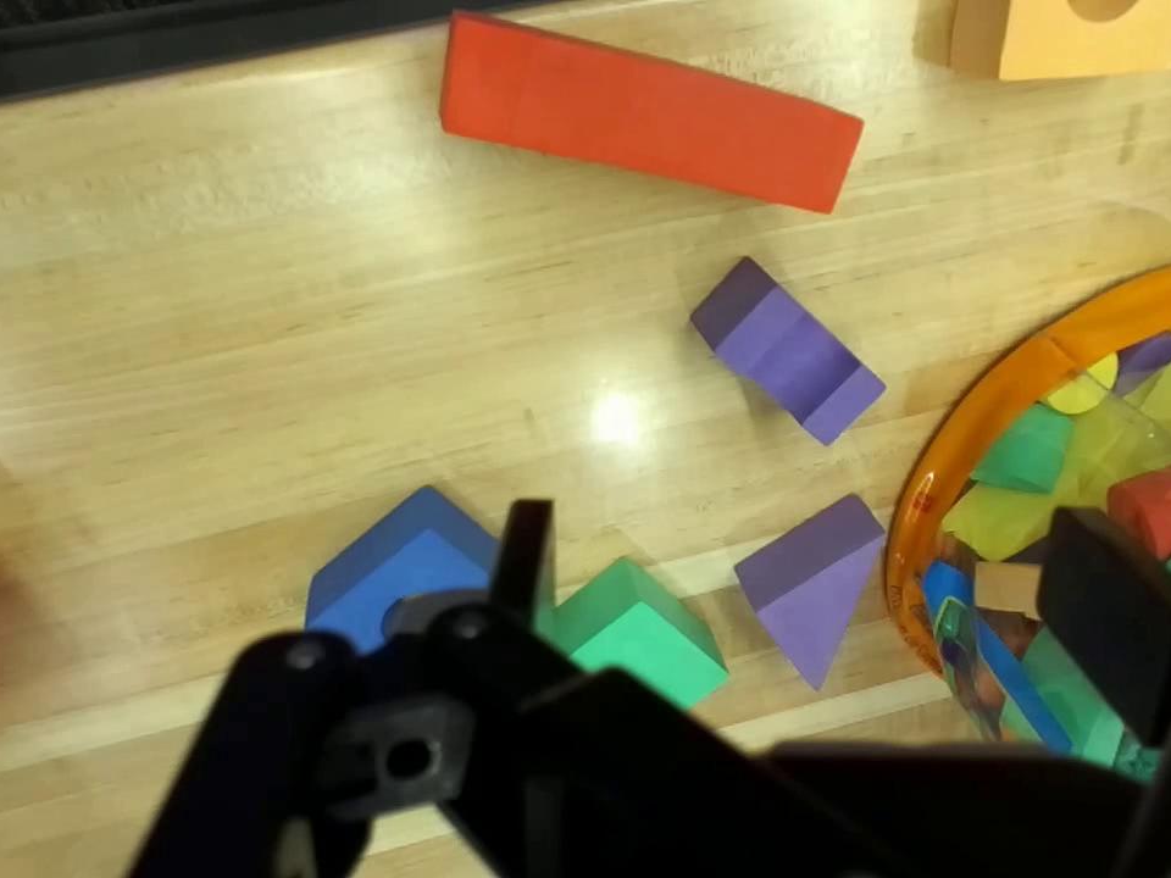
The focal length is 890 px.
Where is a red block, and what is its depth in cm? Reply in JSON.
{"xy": [559, 95], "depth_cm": 30.1}
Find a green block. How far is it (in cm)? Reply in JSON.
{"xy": [623, 626], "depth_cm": 41.9}
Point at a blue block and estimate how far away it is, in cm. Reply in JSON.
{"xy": [423, 553], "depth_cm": 38.0}
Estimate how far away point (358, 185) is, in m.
0.337
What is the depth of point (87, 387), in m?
0.351
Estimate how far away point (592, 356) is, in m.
0.391
